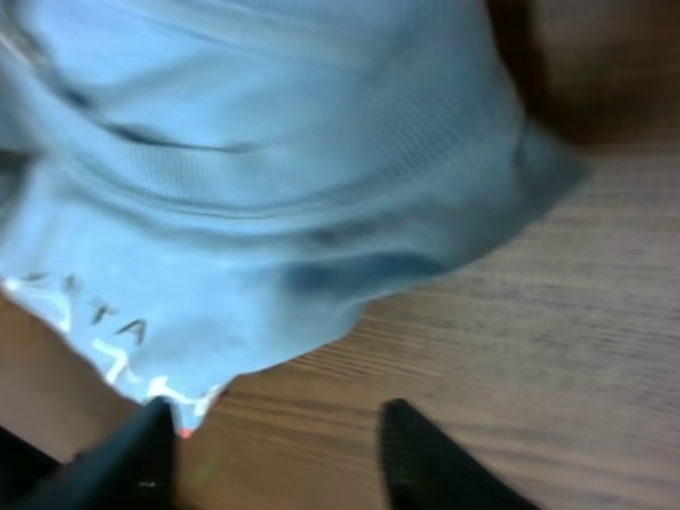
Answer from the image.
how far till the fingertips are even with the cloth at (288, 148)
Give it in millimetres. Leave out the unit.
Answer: 47
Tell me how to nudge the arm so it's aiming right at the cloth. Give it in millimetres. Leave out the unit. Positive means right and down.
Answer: 3, -47
